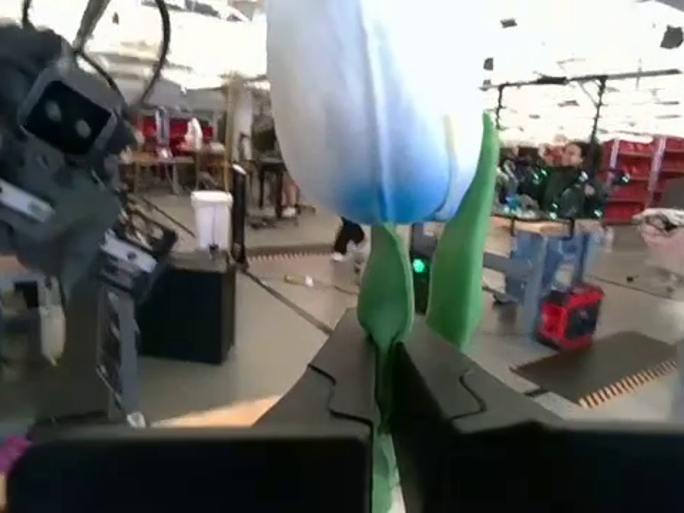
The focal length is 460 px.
the spot at x=74, y=130 z distance from camera: 0.9 feet.
the white tulip at x=359, y=106 z distance from camera: 0.3 feet.
the spot at x=238, y=26 z distance from camera: 17.7 feet.
the spot at x=204, y=262 z distance from camera: 8.9 feet.
